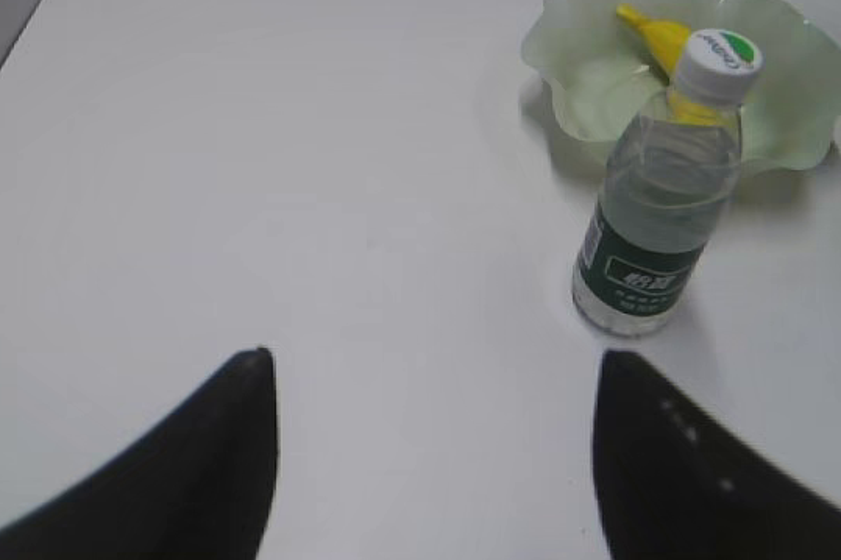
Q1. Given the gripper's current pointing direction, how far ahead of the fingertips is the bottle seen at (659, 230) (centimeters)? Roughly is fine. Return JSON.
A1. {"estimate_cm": 22}

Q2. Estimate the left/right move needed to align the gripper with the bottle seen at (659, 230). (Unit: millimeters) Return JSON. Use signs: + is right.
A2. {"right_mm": 105}

